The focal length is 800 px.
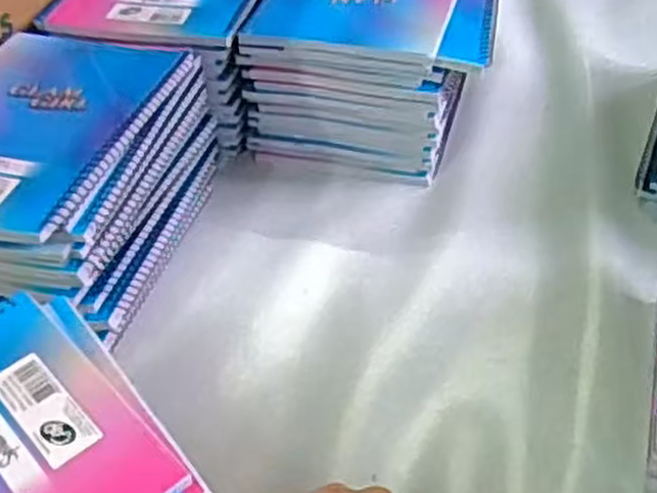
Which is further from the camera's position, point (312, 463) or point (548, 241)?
point (548, 241)

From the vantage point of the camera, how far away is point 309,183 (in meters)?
0.654

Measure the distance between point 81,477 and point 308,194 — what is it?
13.82 inches

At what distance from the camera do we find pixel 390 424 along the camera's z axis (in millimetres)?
485

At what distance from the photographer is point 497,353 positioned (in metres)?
0.505

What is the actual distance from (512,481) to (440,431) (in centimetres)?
5.4

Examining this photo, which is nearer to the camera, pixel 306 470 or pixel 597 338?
pixel 306 470

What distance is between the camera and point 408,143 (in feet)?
2.051

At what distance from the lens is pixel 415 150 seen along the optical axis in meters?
0.627

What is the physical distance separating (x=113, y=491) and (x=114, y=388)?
0.167ft

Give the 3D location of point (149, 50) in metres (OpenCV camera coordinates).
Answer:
(-0.132, -0.145, 0.592)

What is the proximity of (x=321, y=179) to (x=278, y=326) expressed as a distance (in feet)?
0.506

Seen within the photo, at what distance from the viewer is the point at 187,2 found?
632 mm

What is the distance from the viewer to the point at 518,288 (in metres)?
0.540

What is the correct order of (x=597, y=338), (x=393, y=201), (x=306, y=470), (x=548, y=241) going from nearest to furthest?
(x=306, y=470), (x=597, y=338), (x=548, y=241), (x=393, y=201)

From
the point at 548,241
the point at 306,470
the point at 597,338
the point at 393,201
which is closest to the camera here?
the point at 306,470

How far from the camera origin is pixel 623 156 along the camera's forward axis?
25.14 inches

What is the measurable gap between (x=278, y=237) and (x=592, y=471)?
0.916ft

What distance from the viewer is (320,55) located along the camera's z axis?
1.924ft

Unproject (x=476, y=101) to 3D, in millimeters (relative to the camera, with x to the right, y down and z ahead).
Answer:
(133, -130, 715)

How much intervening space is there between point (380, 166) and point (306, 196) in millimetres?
65

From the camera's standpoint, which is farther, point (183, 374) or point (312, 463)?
point (183, 374)

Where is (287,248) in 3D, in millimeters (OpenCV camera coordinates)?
(-31, 1, 606)
